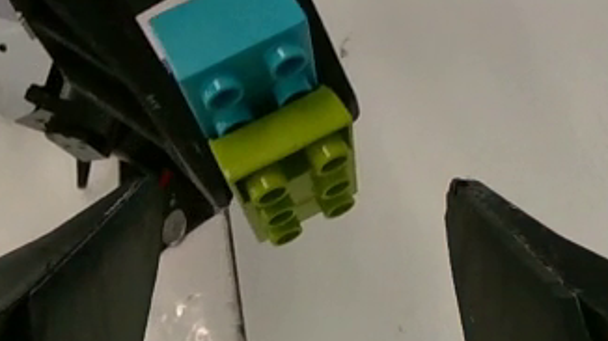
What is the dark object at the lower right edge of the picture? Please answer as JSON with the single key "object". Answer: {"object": "gripper finger"}
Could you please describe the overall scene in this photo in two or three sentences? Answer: A blue toy brick and a lime-green one with round studs sit next to each other near the top centre, against some black equipment. Dark gripper fingers reach in from the left and right edges. The background is a plain, pale surface.
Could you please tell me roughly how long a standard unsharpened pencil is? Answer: About 19 centimetres
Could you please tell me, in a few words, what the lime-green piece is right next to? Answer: A blue toy brick
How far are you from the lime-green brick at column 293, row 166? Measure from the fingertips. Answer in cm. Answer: Approximately 2.9 centimeters.
